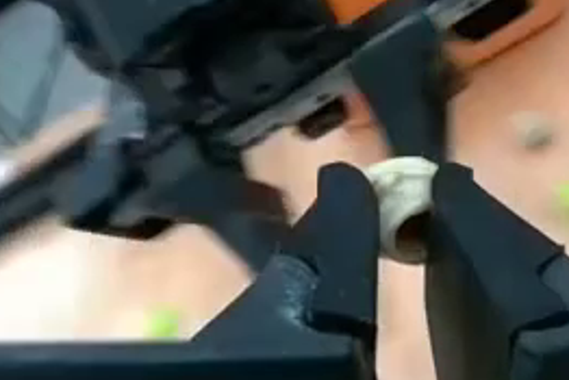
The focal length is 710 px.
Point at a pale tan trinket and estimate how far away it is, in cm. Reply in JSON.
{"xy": [407, 192], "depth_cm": 9.9}
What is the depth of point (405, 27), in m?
0.218
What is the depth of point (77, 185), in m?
0.251
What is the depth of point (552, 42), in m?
0.449
